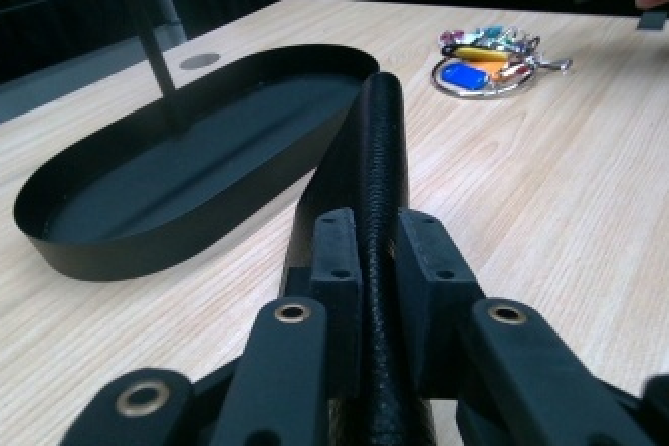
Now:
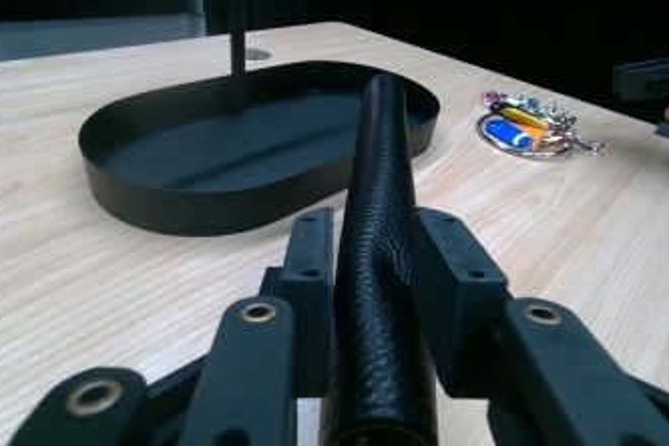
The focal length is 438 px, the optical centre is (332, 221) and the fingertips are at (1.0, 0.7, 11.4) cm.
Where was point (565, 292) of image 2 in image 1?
[519, 247]
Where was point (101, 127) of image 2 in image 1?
[37, 191]
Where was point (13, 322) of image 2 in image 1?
out of view
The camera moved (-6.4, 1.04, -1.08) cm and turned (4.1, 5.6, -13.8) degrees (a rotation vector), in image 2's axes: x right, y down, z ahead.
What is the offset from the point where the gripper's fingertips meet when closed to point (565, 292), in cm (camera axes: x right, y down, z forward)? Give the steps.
Same point in image 1: (519, 247)
Lens distortion: small
With the camera's turn undone = (519, 247) rotated by (-4.1, -5.6, 13.8) degrees = (457, 315)
Disparity in x = 457 - 565 = -108 px
Pixels from centre = 457 - 332 = 125 px
Depth = (focal length × move right - pixels from centre × move ahead) / disparity = (438 × (-6.4) - 125 × (-1.08)) / (-108) = (-2803.2 - (-135)) / (-108) = -2668.2 / (-108) = 24.7 cm
Right of the camera = (x - centre x) × depth / focal length = (565 - 332) × 24.7 / 438 = 13.1 cm
Down from the camera = (y - centre y) × depth / focal length = (292 - 221) × 24.7 / 438 = 4.0 cm
From the fingertips = (right, down, depth) - fingertips = (13.1, 4.0, 24.7) - (1.0, 0.7, 11.4) = (12.1, 3.3, 13.3) cm
Would the fingertips close on that exact spot? no
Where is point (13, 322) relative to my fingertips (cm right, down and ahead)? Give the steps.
Same point in image 1: out of view, so can't triangulate
Depth ≈ 18.8 cm
Right of the camera ≈ -13.9 cm
Down from the camera ≈ 4.4 cm
From the fingertips = (right, down, depth) - fingertips = (-13.9, 4.4, 18.8) - (1.0, 0.7, 11.4) = (-14.9, 3.7, 7.4) cm
Would the fingertips close on that exact spot? no
